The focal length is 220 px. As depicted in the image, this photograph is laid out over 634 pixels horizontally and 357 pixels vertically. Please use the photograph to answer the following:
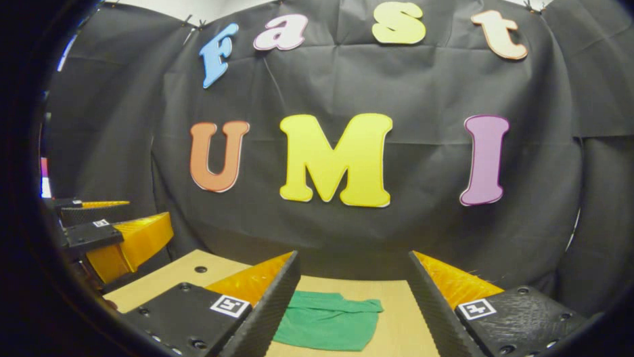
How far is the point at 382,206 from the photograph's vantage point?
0.608m

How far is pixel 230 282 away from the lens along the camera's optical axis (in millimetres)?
102

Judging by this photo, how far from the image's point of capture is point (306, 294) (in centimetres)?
61.7

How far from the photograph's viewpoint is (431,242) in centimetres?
58.9

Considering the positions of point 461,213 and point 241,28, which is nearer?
point 461,213

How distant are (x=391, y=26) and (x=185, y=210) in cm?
117.9

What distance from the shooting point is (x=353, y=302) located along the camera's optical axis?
1.870ft

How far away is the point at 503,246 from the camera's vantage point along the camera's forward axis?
19.41 inches

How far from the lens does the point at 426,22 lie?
52.4 centimetres

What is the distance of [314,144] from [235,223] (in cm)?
44.1

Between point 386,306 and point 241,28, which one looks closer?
point 386,306

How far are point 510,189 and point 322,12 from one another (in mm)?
1022

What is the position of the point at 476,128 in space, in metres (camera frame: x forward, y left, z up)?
(0.476, -0.444, 0.155)

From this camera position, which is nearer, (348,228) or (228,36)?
(348,228)

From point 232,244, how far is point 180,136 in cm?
56.3

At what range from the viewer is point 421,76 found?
551 mm

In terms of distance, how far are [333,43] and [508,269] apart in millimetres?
1127

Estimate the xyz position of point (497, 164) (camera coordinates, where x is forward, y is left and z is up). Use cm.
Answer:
(45.9, -51.0, 3.5)

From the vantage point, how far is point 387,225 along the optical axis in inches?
23.94

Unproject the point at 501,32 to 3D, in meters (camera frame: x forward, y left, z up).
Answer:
(0.403, -0.674, 0.635)

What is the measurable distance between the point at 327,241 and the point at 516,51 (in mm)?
1048
